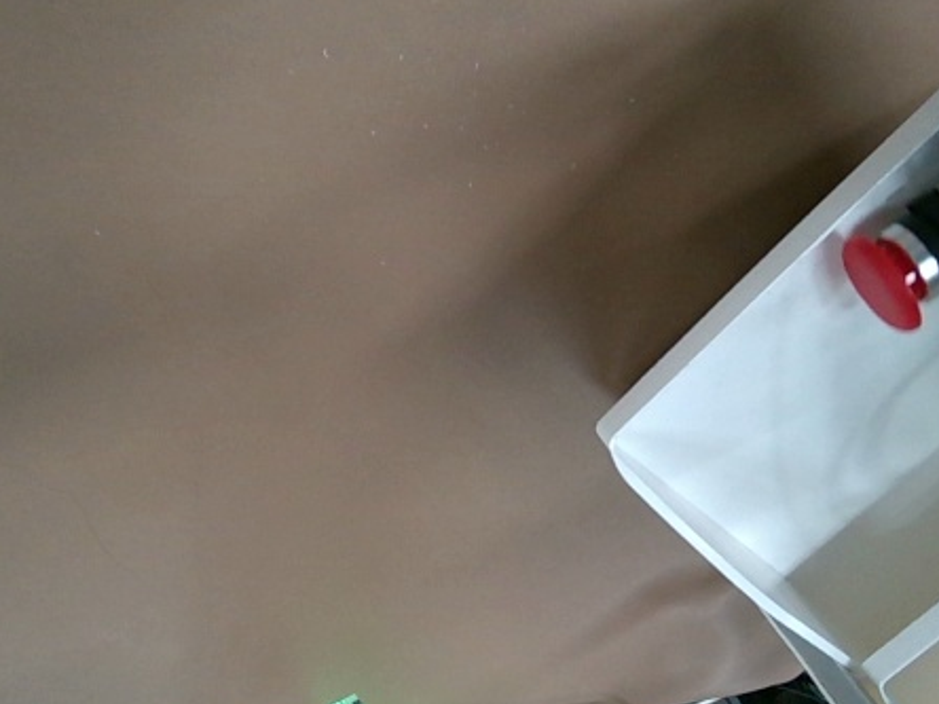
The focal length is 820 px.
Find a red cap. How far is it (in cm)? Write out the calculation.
Position in the image: (882, 273)
Endpoints: (852, 236), (921, 319)
Size in the image = √((921 - 852)² + (319 - 236)²) = 108 px
Physical size ≈ 3.9 cm
Distance from the camera = focal length · physical size / size in the image = 820 · 3.9 / 108 = 29.6 cm
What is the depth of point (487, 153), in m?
0.371
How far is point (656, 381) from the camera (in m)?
0.330
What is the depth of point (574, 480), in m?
0.537
